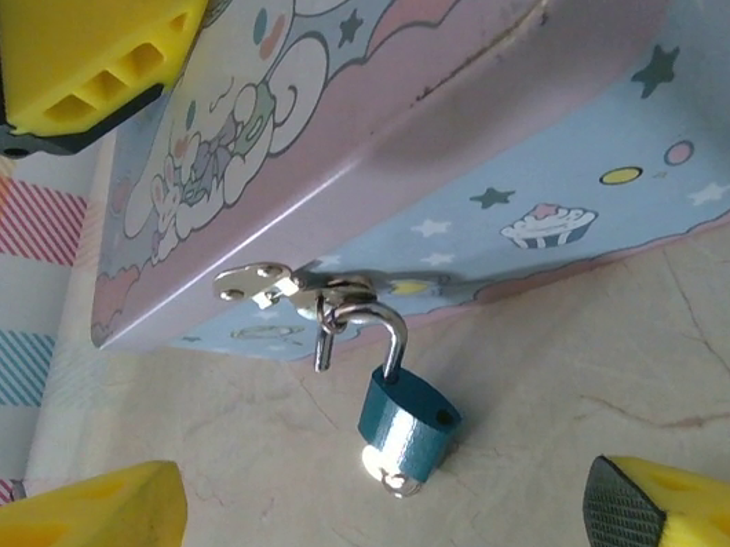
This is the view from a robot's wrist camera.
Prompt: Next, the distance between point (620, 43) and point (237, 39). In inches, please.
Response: 3.3

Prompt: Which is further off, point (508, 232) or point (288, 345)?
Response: point (288, 345)

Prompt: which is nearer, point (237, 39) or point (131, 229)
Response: point (237, 39)

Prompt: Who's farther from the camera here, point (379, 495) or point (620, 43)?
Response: point (379, 495)

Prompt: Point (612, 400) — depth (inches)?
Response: 4.5

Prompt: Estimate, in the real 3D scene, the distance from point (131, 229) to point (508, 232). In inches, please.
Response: 4.2

